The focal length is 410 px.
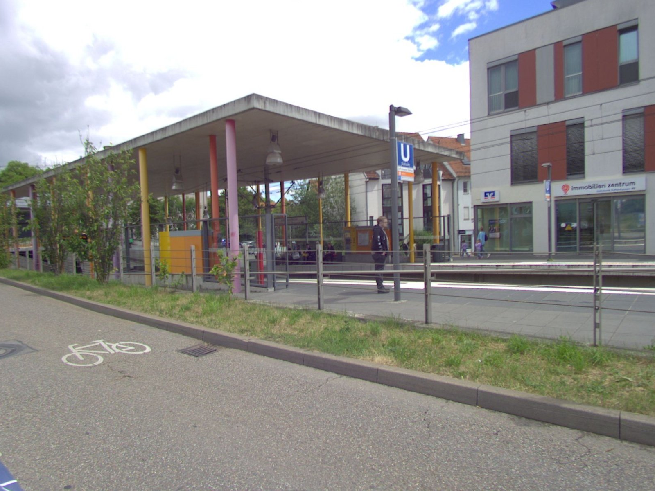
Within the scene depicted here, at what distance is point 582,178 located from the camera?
70.0ft

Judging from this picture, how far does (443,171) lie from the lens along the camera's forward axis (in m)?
45.3

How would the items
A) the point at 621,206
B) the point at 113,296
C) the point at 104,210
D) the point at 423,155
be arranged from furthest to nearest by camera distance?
the point at 621,206, the point at 423,155, the point at 104,210, the point at 113,296

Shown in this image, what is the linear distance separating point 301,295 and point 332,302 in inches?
68.7

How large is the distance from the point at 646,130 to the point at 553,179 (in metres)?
4.08

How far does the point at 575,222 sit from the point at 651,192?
3.18 metres

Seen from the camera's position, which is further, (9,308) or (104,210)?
(104,210)

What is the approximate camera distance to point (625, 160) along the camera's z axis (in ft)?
66.6

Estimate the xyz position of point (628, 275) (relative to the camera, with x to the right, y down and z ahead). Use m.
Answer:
(10.06, 0.96, 14.45)

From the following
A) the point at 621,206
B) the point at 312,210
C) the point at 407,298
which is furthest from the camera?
the point at 312,210

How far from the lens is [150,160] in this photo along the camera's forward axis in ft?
59.5

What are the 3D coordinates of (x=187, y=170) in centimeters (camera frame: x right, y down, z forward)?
(-745, -390, 2120)

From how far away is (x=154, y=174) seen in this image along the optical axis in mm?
22302

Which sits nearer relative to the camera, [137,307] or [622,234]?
[137,307]

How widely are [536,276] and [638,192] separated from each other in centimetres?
800

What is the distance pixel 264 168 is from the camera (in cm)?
2040

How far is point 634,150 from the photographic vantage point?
20.0 metres

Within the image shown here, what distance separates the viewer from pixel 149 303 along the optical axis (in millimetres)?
8354

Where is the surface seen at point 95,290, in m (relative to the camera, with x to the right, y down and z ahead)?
(-6.14, 1.15, 10.41)

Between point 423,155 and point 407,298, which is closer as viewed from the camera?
point 407,298

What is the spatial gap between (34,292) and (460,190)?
41.1 metres

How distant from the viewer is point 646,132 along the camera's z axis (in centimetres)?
1966

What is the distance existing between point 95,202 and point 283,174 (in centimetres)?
1476
